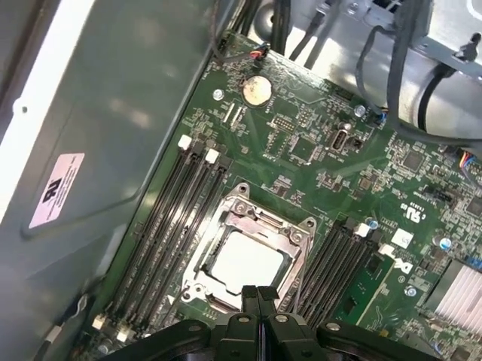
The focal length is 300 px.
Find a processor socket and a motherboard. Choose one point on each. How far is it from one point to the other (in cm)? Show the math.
Processor socket: pixel (250, 246), depth ≈ 21.7 cm
Motherboard: pixel (287, 188), depth ≈ 22.0 cm
Gap across the image ≈ 5.0 cm
Depth gap = 22.0 − 21.7 = 0.3 cm
Straight-line distance = √(gap across the image² + depth gap²) = √(5.0² + 0.3²) = 5.0 cm
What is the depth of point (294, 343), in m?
0.094
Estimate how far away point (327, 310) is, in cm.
22.7
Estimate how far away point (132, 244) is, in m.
0.228
